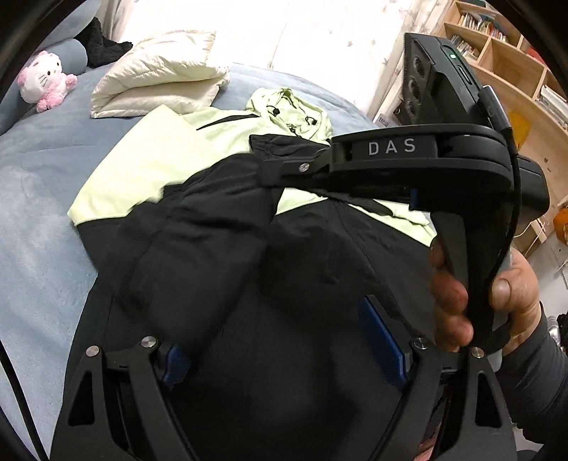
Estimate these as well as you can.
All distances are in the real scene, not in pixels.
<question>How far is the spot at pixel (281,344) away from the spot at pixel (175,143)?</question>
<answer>approx 26cm</answer>
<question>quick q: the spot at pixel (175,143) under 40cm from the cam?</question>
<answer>Yes.</answer>
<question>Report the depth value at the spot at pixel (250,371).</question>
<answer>Depth: 12cm.</answer>
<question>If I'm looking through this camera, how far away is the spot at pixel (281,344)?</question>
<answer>It's about 14cm away.</answer>
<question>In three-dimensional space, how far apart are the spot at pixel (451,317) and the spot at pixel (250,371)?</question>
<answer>Somewhere around 13cm.</answer>
